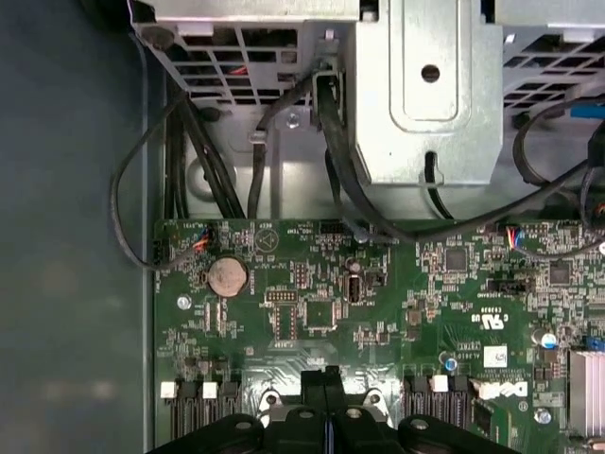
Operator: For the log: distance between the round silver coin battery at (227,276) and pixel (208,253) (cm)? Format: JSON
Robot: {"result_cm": 1.7}
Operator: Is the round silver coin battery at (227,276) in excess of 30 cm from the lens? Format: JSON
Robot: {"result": false}
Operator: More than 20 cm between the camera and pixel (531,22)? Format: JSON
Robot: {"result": false}
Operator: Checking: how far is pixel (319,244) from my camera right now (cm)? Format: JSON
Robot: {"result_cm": 20.1}
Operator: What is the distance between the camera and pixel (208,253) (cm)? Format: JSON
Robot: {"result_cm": 20.0}
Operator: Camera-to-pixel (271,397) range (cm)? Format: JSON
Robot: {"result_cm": 19.8}
